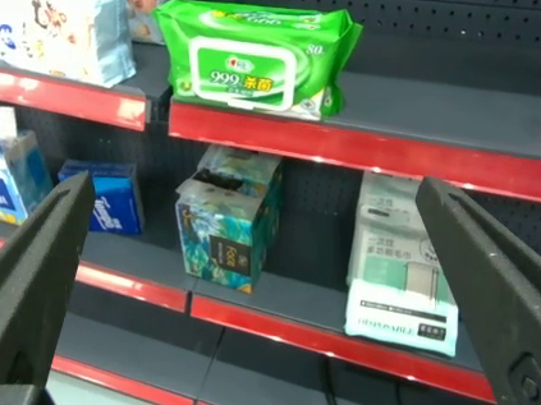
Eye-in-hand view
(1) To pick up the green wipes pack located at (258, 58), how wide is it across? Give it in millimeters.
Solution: It's about 108 millimeters across.
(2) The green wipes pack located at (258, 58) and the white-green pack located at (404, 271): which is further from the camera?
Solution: It's the white-green pack.
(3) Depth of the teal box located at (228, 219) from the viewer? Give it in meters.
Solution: Roughly 0.646 meters.
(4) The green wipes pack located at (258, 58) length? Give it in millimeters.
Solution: It's 185 millimeters long.
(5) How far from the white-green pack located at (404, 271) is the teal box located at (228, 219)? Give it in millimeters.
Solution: ~312 millimeters
